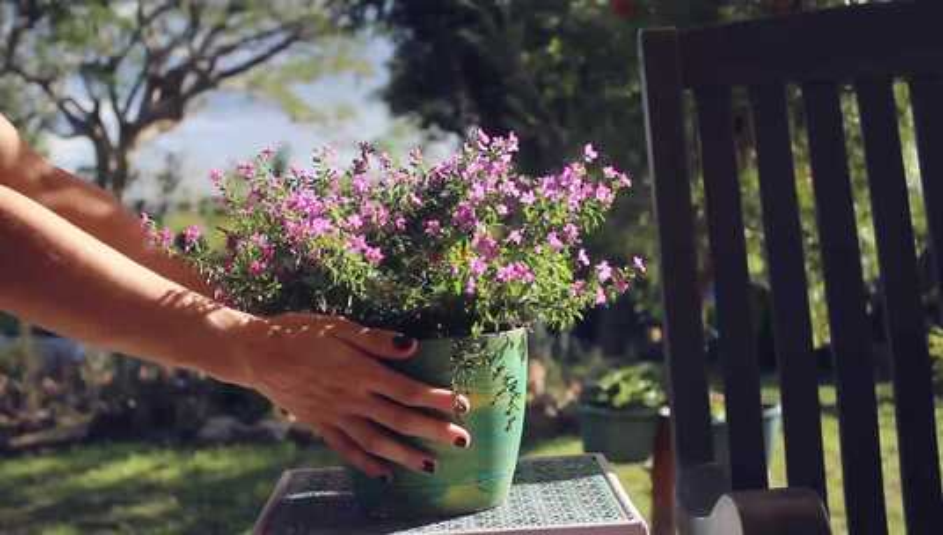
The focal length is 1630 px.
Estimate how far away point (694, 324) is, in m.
1.395
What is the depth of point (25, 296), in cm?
111.1
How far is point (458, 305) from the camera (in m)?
1.260
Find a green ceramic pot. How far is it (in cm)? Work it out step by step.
Location: (482, 423)
Opposite edges: (416, 516), (518, 329)
Size in pixels = √((518 − 416)² + (516 − 329)²) = 213 px
True size ≈ 16.5 cm
Depth = focal length × true size ÷ size in pixels = 1630 × 16.5 ÷ 213 = 126.3 cm
